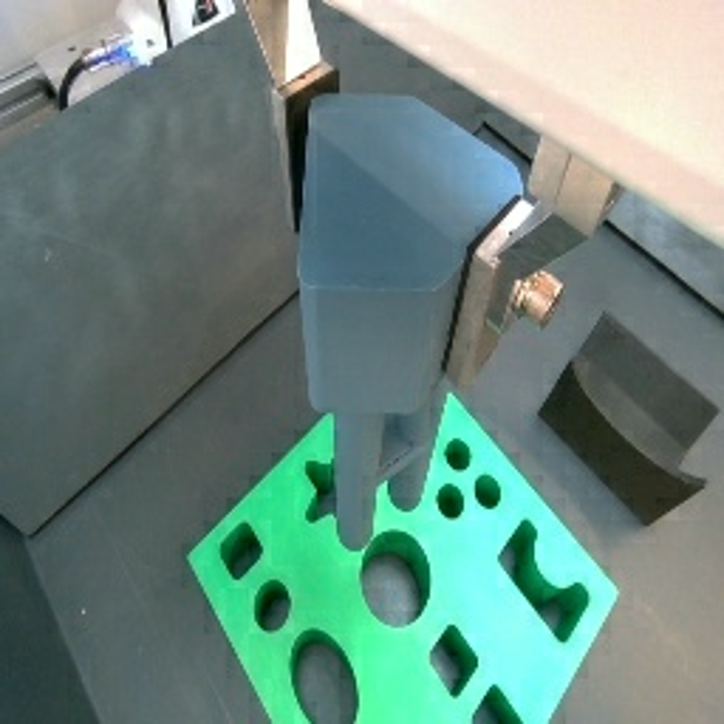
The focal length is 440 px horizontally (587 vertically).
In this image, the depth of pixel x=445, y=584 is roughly 32.7 centimeters.
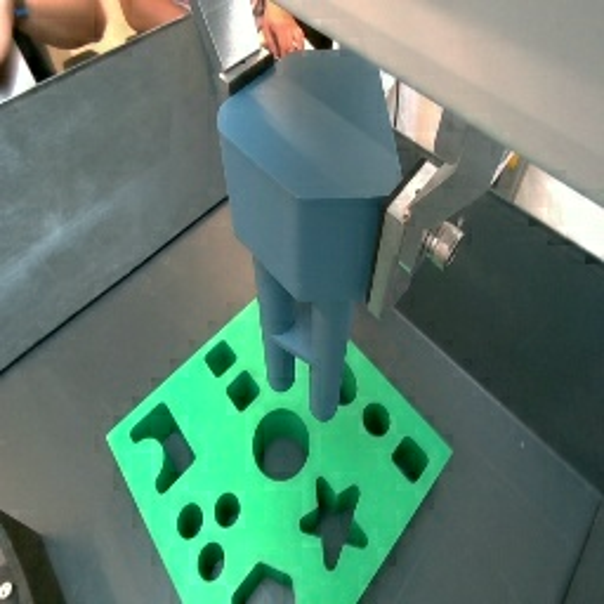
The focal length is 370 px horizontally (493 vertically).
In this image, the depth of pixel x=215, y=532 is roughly 30.6 centimeters.
